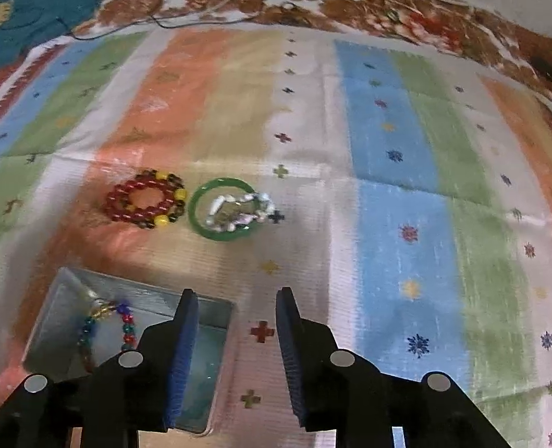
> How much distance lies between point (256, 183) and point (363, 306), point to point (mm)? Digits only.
165
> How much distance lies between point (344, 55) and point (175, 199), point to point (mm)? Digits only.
415
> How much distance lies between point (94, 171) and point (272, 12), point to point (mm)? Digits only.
548
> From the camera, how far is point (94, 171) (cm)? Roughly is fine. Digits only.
33
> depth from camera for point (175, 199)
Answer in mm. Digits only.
322
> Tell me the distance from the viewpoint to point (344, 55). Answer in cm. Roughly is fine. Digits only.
52
